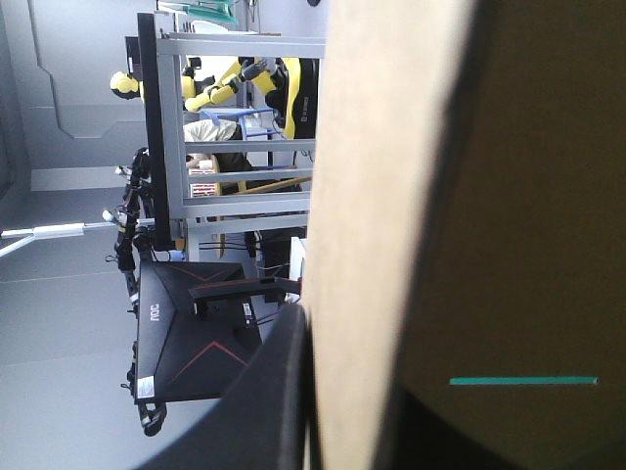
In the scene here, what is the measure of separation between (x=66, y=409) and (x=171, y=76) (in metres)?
2.046

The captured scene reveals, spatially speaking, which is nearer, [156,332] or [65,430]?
[156,332]

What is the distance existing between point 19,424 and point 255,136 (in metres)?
2.224

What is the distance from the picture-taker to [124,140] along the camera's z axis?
193.11 inches

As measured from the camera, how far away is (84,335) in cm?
318.2

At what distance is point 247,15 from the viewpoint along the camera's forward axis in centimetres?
441.3

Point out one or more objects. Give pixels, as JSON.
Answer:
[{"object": "board", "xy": [381, 196]}]

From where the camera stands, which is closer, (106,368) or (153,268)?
(153,268)

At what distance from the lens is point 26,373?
2.900 meters

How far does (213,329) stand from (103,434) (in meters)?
1.578

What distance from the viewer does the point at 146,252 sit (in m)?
2.022

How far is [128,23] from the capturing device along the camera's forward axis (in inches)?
176.96

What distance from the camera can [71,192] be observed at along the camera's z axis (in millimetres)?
4981

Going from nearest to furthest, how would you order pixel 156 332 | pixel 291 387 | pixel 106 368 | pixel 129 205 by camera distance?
pixel 291 387, pixel 156 332, pixel 129 205, pixel 106 368

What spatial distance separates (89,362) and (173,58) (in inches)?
83.39

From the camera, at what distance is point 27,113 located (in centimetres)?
462.8

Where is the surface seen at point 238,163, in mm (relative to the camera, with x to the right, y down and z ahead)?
(-469, -318, 3219)

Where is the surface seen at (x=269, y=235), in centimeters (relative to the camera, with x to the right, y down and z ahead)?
(-19.6, 12.4, 241.9)
